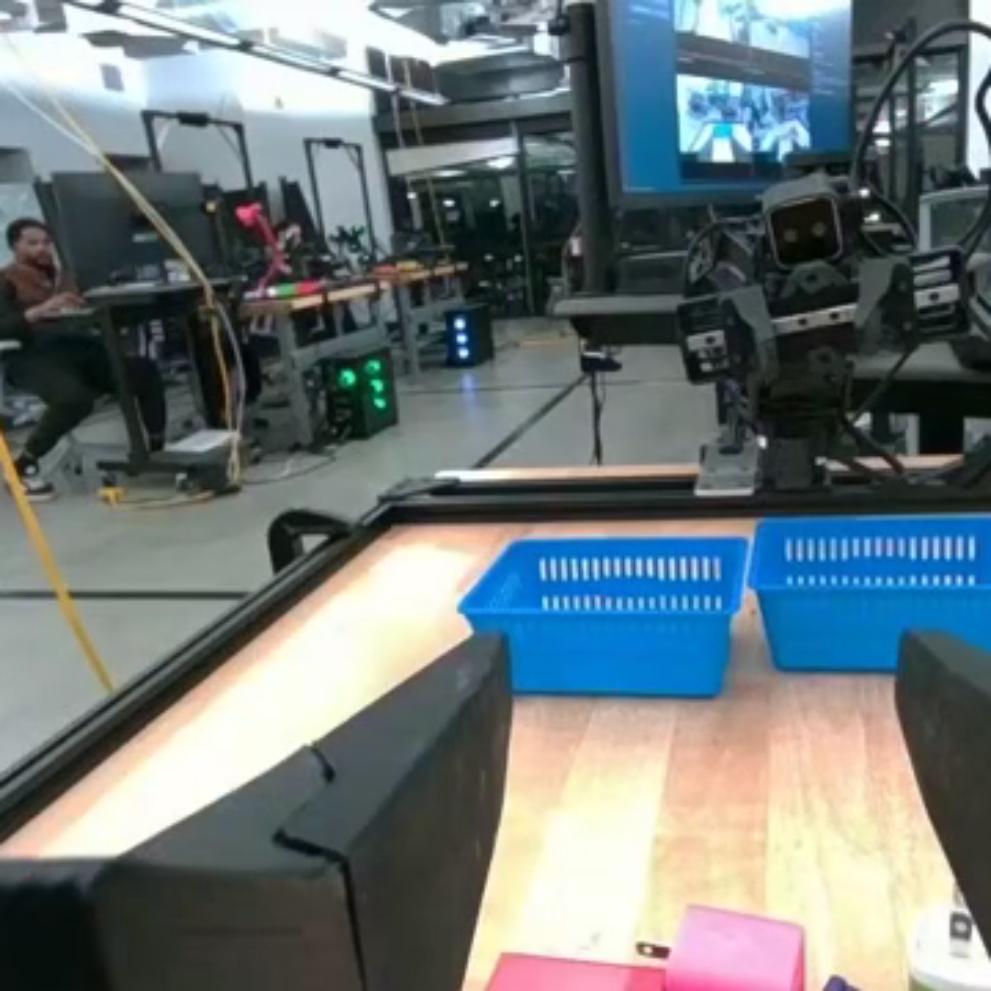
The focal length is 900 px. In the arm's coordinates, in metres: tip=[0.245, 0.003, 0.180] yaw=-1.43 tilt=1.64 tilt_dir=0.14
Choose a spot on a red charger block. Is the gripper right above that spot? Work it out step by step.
Red charger block: pixel (736, 951)
Where the gripper would land: below the image
Offset right in the image ~ 0.016 m
Offset up in the image ~ 0.132 m
Image right, in the arm's axes = (cos(yaw), sin(yaw)) = (cos(-1.43), sin(-1.43)) = (0.140, -0.990)
Image up, in the arm's axes = (-sin(yaw), cos(yaw)) = (0.990, 0.140)
Move = offset right * image right + offset up * image up = 0.016 * (0.140, -0.990) + 0.132 * (0.990, 0.140) = (0.133, 0.003) m
Target = tip + move = (0.245, 0.003) + (0.133, 0.003) = (0.378, 0.006) m
Distance to move = sqrt(0.133**2 + 0.003**2) = 0.133 m
Lined up (within 0.02 m)? 0.133 >= 0.02, so no
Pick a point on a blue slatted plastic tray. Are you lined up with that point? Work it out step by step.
Blue slatted plastic tray: pixel (584, 623)
Where the gripper would land: below the image
Offset right in the image ~ -0.039 m
Offset up in the image ~ 0.331 m
Image right, in the arm's axes = (cos(yaw), sin(yaw)) = (cos(-1.43), sin(-1.43)) = (0.140, -0.990)
Image up, in the arm's axes = (-sin(yaw), cos(yaw)) = (0.990, 0.140)
Move = offset right * image right + offset up * image up = -0.039 * (0.140, -0.990) + 0.331 * (0.990, 0.140) = (0.322, 0.085) m
Target = tip + move = (0.245, 0.003) + (0.322, 0.085) = (0.567, 0.088) m
Distance to move = sqrt(0.322**2 + 0.085**2) = 0.333 m
Lined up (within 0.02 m)? 0.333 >= 0.02, so no
